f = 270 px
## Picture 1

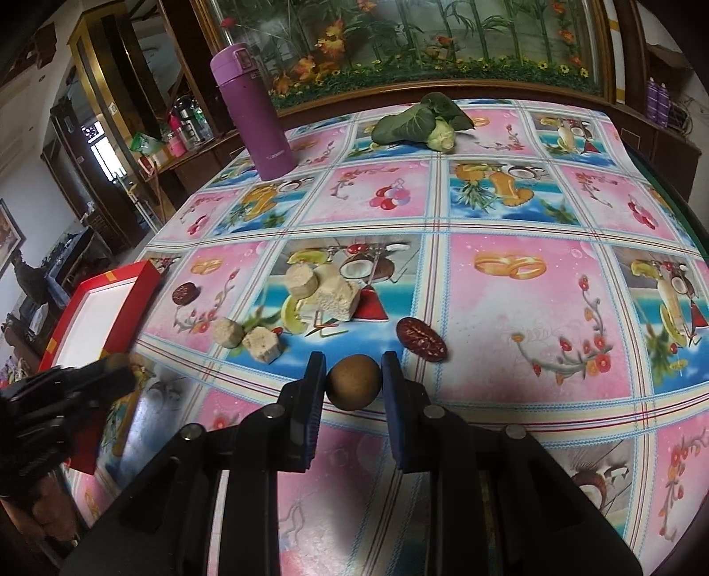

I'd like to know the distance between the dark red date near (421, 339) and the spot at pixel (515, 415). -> 6.5 cm
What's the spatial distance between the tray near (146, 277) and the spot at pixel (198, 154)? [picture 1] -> 136.8 cm
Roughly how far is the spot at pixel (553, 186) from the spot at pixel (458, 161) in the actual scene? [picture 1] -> 11.6 cm
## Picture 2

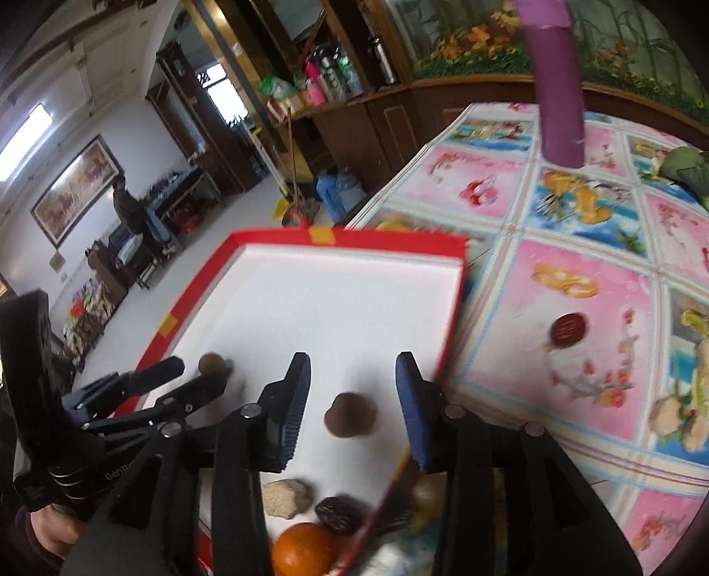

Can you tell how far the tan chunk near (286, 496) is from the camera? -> 11.0 cm
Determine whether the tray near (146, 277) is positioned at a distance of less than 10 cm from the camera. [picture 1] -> No
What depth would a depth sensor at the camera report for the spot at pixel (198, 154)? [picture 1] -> 121.8 cm
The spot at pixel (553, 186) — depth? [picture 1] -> 20.9 cm
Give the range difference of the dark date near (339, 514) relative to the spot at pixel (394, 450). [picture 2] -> -2.6 cm
